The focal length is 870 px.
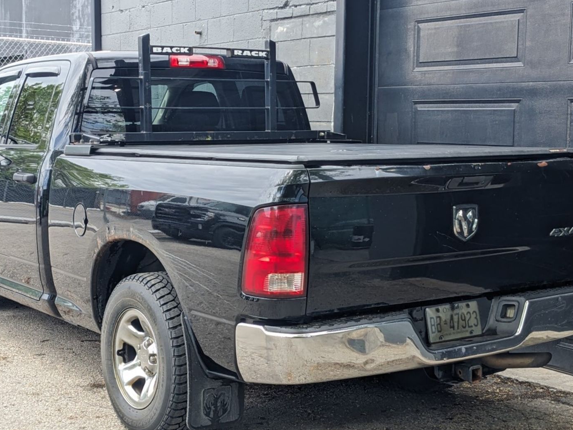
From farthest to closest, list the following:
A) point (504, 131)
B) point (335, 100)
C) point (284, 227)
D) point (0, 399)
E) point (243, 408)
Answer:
point (335, 100)
point (504, 131)
point (0, 399)
point (243, 408)
point (284, 227)

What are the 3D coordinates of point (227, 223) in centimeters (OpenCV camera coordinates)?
(-24, 3, 345)

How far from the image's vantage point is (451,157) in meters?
3.62

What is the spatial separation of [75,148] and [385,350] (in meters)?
2.12

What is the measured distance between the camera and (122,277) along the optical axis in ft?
14.8

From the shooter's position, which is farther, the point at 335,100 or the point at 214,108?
the point at 335,100

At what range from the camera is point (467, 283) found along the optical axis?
3.72 m

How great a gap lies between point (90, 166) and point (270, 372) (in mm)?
1668

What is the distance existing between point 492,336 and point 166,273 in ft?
4.92

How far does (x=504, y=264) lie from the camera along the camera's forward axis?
12.5 feet

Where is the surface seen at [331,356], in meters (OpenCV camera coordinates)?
(0.17, 0.54, 3.32)

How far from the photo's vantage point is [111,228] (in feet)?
13.8

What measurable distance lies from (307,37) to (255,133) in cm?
244

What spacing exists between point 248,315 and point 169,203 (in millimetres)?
717

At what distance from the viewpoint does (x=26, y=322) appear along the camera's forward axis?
6489 mm

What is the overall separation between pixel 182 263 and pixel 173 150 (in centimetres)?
61

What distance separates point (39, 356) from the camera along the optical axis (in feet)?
18.3

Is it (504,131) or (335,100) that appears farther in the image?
(335,100)

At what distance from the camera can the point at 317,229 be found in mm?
3280

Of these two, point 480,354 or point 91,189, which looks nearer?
point 480,354

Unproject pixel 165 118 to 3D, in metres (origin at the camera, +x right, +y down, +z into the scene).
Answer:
(-0.73, -0.58, 5.18)

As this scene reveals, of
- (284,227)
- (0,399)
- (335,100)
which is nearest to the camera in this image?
(284,227)

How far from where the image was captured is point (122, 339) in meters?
4.24
